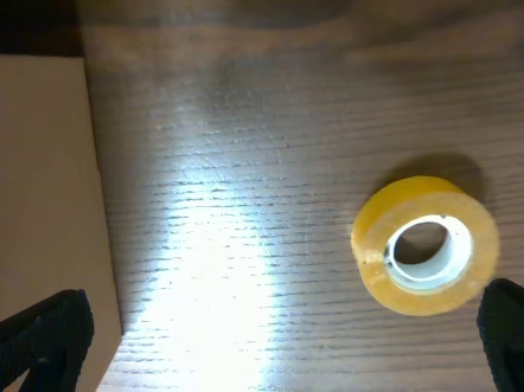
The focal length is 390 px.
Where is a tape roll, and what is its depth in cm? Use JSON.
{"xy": [425, 289], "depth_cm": 15.9}
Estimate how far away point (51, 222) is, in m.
0.127
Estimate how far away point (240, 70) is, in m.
0.149
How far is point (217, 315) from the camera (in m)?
0.184
